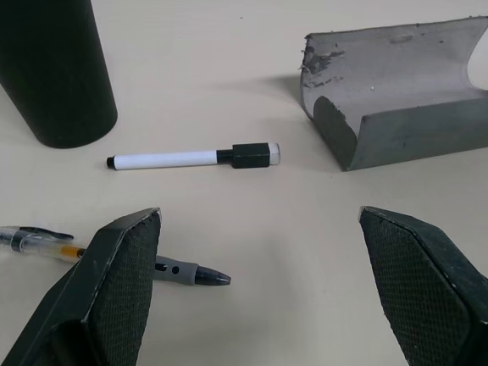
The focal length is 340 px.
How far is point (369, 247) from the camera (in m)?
0.098
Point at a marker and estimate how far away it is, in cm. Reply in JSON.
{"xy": [245, 155], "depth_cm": 21.1}
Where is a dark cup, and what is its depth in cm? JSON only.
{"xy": [35, 32], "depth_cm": 17.8}
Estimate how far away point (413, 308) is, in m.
0.074
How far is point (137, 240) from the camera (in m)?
0.083
